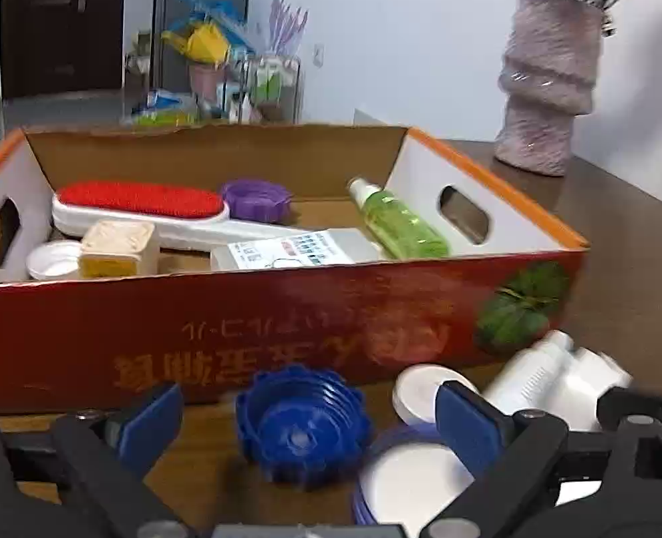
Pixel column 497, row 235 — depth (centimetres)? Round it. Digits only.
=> 31
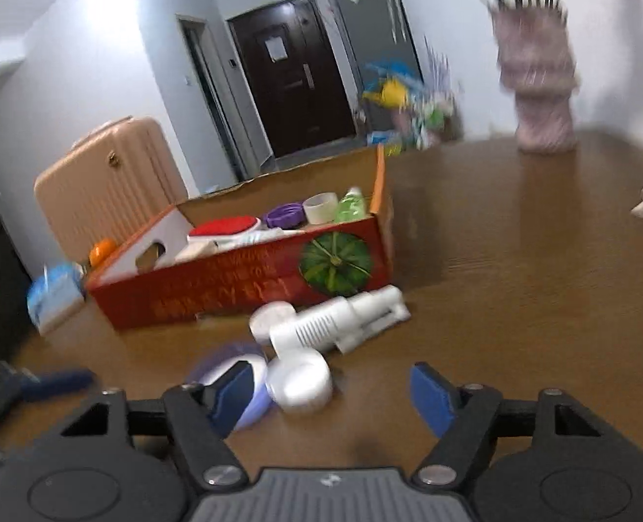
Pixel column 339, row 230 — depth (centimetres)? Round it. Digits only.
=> 27
